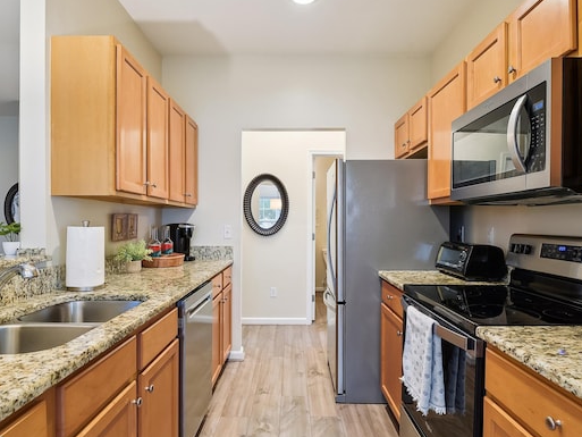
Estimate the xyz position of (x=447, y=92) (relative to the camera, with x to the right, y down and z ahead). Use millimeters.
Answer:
(931, -749, 2072)

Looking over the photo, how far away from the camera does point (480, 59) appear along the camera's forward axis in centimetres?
175

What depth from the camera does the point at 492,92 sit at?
1.63 metres

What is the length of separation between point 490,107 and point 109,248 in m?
2.27

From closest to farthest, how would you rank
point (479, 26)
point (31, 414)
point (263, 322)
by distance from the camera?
1. point (31, 414)
2. point (479, 26)
3. point (263, 322)

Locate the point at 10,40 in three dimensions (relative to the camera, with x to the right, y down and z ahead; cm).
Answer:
(-194, -123, 239)

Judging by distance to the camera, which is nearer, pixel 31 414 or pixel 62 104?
pixel 31 414

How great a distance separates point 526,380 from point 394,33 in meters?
2.60

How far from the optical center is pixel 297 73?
308 cm

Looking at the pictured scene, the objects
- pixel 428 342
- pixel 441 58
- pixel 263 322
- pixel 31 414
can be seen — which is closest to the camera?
pixel 31 414

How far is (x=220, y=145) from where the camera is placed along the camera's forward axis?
10.2 ft

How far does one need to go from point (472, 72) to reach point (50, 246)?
7.51 ft

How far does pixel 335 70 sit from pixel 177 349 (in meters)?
2.58

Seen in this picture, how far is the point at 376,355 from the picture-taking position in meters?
2.34

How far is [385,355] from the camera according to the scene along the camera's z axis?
222 centimetres

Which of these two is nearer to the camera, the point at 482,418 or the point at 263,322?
the point at 482,418

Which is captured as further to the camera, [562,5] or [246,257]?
[246,257]

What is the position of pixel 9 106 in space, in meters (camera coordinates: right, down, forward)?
(-2.39, -0.95, 2.93)

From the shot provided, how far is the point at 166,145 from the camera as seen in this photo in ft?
7.81

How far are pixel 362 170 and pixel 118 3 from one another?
1985 millimetres

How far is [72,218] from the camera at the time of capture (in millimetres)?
1806

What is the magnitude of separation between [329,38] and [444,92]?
3.70 feet

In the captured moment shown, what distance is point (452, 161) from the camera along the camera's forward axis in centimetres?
191
